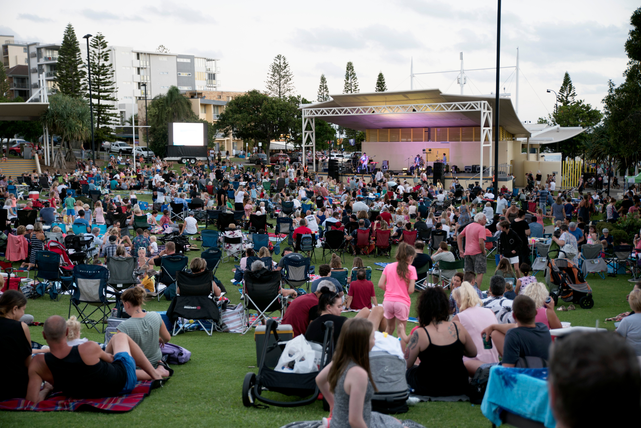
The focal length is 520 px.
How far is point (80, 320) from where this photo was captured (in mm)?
7664

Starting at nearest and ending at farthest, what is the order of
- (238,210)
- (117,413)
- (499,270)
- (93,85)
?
1. (117,413)
2. (499,270)
3. (238,210)
4. (93,85)

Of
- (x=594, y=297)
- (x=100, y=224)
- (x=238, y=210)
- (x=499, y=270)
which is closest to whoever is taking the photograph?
(x=499, y=270)

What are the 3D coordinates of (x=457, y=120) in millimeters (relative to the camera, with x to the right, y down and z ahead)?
(8650, -5878, 32688)

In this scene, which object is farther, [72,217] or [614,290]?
[72,217]

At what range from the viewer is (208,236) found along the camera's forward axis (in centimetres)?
1200

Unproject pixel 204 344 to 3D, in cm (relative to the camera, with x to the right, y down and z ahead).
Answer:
(-145, 162, 645)

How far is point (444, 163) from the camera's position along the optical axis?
1268 inches

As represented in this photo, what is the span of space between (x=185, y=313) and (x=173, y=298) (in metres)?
0.88

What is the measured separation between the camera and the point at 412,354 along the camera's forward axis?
13.6ft

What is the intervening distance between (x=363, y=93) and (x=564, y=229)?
2087cm

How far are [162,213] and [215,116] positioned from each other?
1961 inches

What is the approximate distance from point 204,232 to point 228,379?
7536mm

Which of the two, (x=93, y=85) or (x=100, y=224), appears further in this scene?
(x=93, y=85)

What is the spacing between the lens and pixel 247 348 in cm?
625

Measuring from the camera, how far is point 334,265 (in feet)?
27.7

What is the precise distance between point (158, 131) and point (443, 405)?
155 feet

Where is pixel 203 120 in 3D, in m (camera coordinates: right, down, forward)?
(-10.62, -8.48, 46.84)

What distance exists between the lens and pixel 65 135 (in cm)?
3306

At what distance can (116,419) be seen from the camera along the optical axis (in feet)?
12.5

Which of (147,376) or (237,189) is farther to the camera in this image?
(237,189)

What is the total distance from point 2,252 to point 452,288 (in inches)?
378

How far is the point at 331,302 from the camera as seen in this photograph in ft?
15.1
